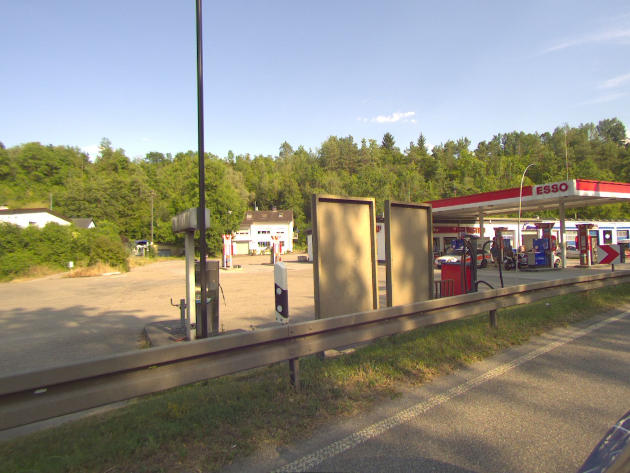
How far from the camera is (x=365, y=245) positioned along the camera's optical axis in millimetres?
5894

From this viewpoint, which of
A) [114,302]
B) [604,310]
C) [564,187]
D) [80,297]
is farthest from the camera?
[564,187]

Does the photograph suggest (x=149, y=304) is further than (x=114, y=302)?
No

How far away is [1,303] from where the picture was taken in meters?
14.0

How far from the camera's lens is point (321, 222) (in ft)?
17.3

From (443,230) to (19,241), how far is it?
1673 inches

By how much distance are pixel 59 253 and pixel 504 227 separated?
44030 mm

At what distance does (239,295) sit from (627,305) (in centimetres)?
1201

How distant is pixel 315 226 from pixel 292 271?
1691mm

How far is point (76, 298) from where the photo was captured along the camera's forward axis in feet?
49.3

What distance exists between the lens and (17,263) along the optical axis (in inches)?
1419

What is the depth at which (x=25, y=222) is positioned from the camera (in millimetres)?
48749

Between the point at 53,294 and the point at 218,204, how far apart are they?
162ft

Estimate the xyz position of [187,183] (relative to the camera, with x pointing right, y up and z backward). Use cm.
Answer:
(-2171, 859, -6615)

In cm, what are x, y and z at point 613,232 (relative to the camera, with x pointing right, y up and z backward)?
(4500, 58, -5919)

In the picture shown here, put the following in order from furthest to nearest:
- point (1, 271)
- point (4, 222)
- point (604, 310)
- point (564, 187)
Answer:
point (4, 222) > point (1, 271) > point (564, 187) > point (604, 310)

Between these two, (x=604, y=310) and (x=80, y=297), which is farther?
(x=80, y=297)

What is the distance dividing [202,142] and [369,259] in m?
2.92

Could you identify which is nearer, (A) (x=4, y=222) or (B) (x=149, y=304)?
(B) (x=149, y=304)

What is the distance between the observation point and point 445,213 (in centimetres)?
3815

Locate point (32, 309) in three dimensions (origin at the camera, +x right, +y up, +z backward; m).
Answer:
(-9.20, -2.28, -12.69)

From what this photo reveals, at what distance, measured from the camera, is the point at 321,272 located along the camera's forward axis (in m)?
5.17

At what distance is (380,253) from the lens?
591 centimetres
